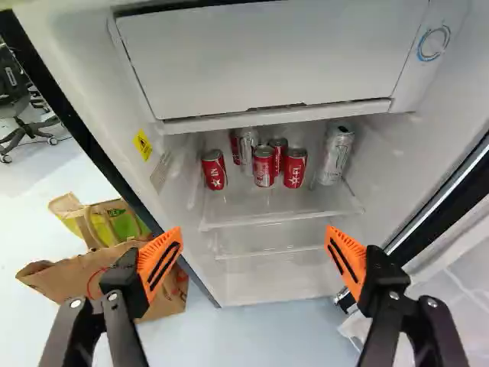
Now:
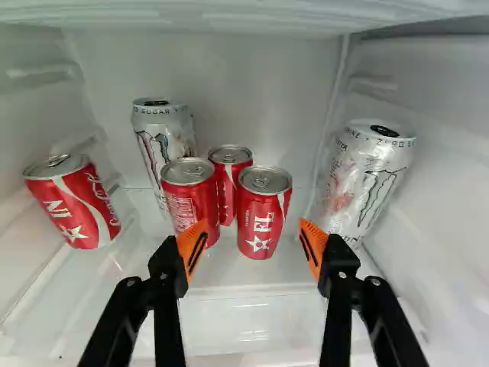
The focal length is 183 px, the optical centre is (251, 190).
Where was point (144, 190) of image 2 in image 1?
hidden
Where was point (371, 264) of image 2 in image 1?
[346, 187]
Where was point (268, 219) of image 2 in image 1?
[298, 168]
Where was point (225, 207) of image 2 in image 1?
[277, 167]
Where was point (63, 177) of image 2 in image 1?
[217, 159]
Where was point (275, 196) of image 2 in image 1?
[301, 158]
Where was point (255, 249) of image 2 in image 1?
[293, 183]
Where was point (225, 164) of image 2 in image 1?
[276, 146]
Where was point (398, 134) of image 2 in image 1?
[348, 130]
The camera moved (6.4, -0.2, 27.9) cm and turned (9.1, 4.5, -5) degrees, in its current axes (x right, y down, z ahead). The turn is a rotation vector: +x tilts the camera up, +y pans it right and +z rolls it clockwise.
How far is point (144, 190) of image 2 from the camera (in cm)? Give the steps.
In image 1: hidden, so can't triangulate
Estimated depth: about 34.7 cm
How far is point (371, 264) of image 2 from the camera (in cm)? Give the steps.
In image 1: (346, 187)
Lens distortion: small
With the camera's turn undone = (346, 187) rotated by (-9.1, -4.5, 5) degrees = (328, 223)
Parallax in x = 328 - 371 = -43 px
Pixels from centre = 328 - 251 = 77 px
Depth = (focal length * move right - pixels from centre * move ahead) / parallax = (183 * 6.4 - 77 * 27.9) / (-43) = (1171.2 - 2148.3) / (-43) = -977.1 / (-43) = 22.7 cm
